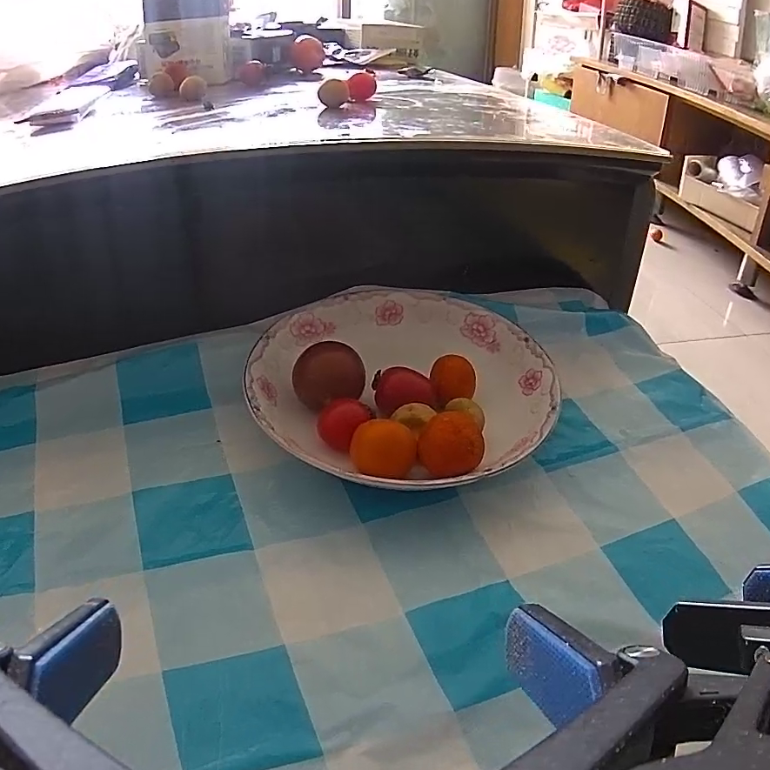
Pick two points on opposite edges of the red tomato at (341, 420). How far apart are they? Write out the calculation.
Real size ≈ 2.8 cm
Endpoints: (326, 445), (355, 400)
Size in the image = √((355 − 326)² + (445 − 400)²) = 54 px
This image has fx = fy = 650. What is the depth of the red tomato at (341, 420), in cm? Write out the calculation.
Distance from the camera = focal length × real size / size in the image = 650 × 2.8 / 54 = 33.7 cm
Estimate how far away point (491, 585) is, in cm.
28.8
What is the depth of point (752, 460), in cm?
33.8
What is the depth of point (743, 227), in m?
1.116
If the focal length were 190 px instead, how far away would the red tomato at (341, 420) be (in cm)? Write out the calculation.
Distance from the camera = focal length × real size / size in the image = 190 × 2.8 / 54 = 9.9 cm
